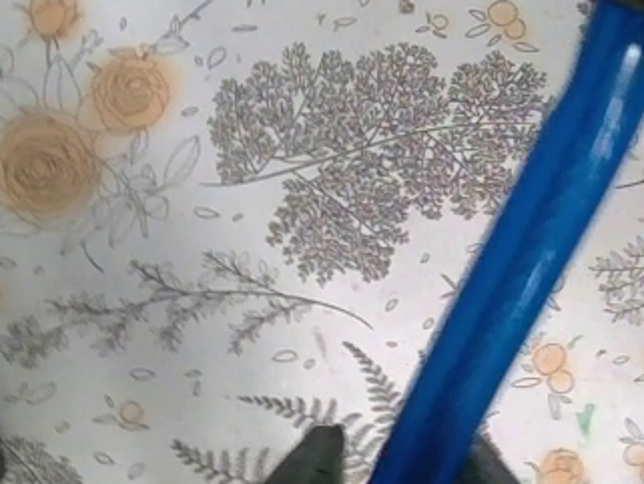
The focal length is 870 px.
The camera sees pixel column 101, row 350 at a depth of 31.6 centimetres.
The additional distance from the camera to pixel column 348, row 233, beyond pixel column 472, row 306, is 21.0 centimetres.
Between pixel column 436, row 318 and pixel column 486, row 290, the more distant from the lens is pixel column 436, row 318.
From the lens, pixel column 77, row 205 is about 32.2 centimetres away.
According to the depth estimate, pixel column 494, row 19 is 33.4 centimetres from the camera.
